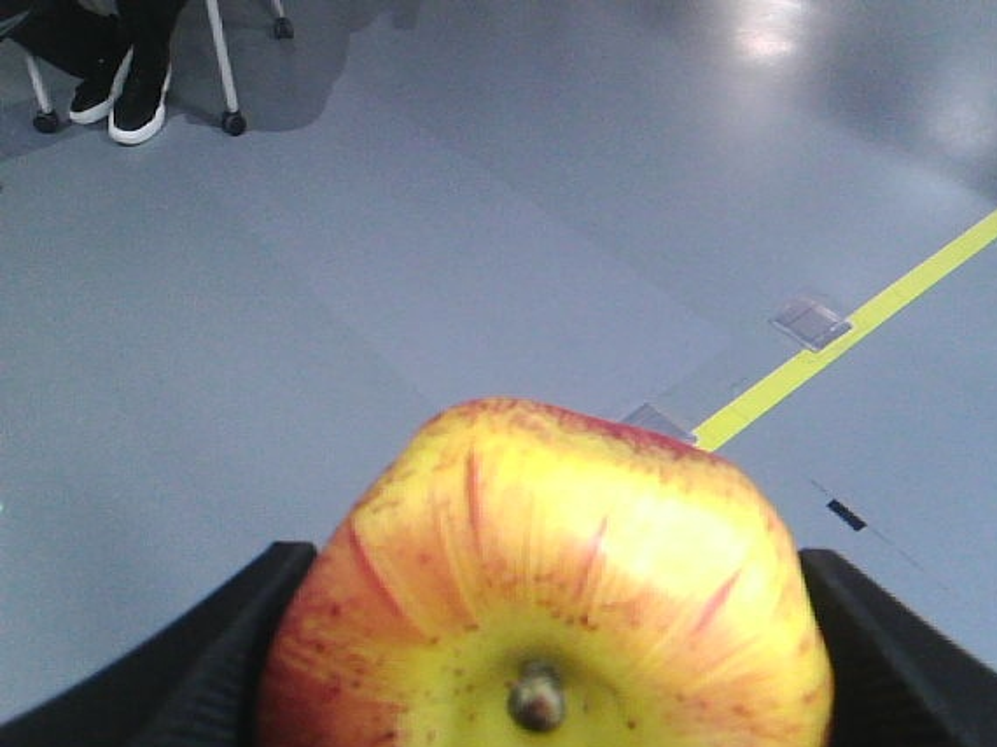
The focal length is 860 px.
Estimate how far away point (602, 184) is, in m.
2.032
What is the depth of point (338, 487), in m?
1.426
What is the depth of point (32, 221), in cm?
189.4
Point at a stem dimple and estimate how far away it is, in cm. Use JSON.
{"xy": [537, 707], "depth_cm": 9.8}
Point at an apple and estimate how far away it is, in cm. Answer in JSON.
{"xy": [550, 637], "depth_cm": 9.8}
